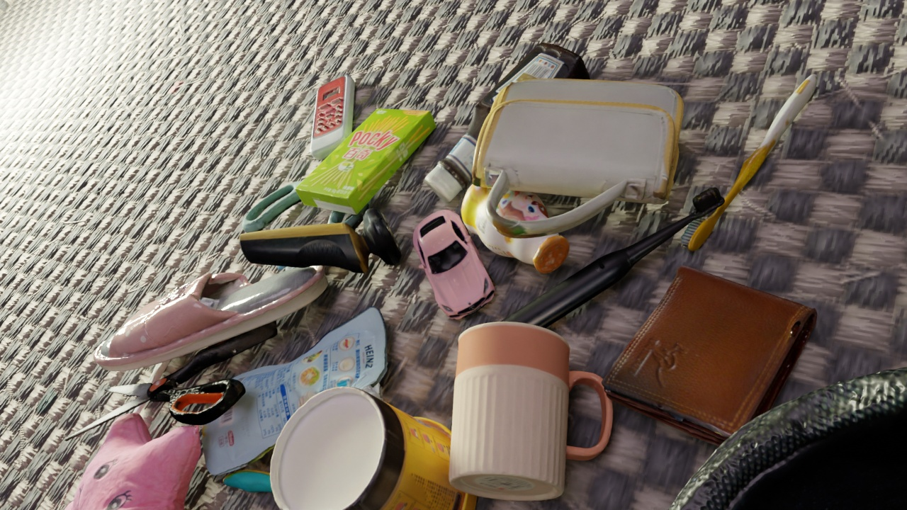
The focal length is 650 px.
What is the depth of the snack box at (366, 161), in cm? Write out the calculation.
Edges: (319, 208), (420, 110)
Real size parallel to the image plane ≈ 15.7 cm
Size in pixels = √((420 − 319)² + (208 − 110)²) = 141 px
Distance from the camera = focal length × real size / size in pixels = 650 × 15.7 / 141 = 72.4 cm
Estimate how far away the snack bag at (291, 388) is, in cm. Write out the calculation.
Edges: (203, 443), (386, 335)
Real size parallel to the image plane ≈ 19.4 cm
Size in pixels = √((386 − 203)² + (443 − 335)²) = 212 px
Distance from the camera = focal length × real size / size in pixels = 650 × 19.4 / 212 = 59.5 cm
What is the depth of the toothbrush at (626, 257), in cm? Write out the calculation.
Edges: (523, 322), (721, 195)
Real size parallel to the image plane ≈ 18.8 cm
Size in pixels = √((721 − 523)² + (322 − 195)²) = 235 px
Distance from the camera = focal length × real size / size in pixels = 650 × 18.8 / 235 = 52.0 cm
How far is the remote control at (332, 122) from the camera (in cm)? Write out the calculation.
Edges: (336, 78), (325, 158)
Real size parallel to the image plane ≈ 10.4 cm
Size in pixels = √((336 − 325)² + (158 − 78)²) = 81 px
Distance from the camera = focal length × real size / size in pixels = 650 × 10.4 / 81 = 83.5 cm
